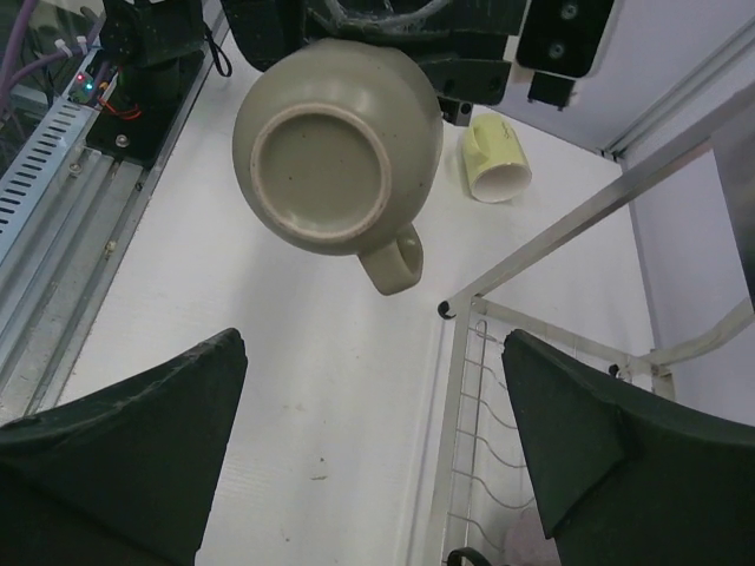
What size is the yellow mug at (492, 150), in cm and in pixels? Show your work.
Physical size ≈ 12.2 cm
Opposite edges: (483, 115), (505, 200)
Size in pixels = √((505 - 483)² + (200 - 115)²) = 88 px
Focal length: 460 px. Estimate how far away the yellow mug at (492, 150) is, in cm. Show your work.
Depth = focal length × physical size / size in pixels = 460 × 12.2 / 88 = 63.8 cm
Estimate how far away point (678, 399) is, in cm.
64.7
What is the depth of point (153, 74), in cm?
48.6
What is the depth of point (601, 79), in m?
0.783
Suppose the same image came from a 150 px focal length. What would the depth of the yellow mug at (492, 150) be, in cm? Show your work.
Depth = focal length × physical size / size in pixels = 150 × 12.2 / 88 = 20.8 cm
